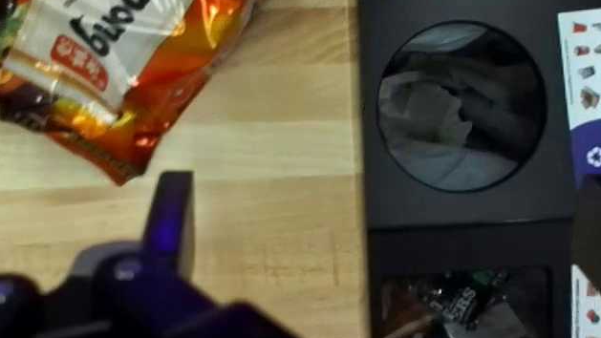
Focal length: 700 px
What's nearer the camera in this picture, pixel (433,10) or pixel (279,233)?
[1] pixel (433,10)
[2] pixel (279,233)
=> 2
Do you think pixel (265,262) or pixel (418,226) is closer to the camera?
[1] pixel (418,226)
[2] pixel (265,262)
=> 2
What's the distance from my viewpoint to pixel (300,281)?
[1] 58.3 cm
[2] 99.9 cm
[3] 34.0 cm
[4] 171.2 cm
=> 3
how far apart pixel (300,281) and pixel (279,233)
[1] 4.7 cm
[2] 2.5 cm
=> 2
What's the as-the-crow-flies distance from pixel (418,226) to pixel (433,10)?
[1] 60.9 cm
[2] 25.1 cm
[3] 16.1 cm
[4] 39.1 cm
=> 2
does the camera sit more than 20 cm from pixel (40,261)
[1] Yes
[2] No
=> 1
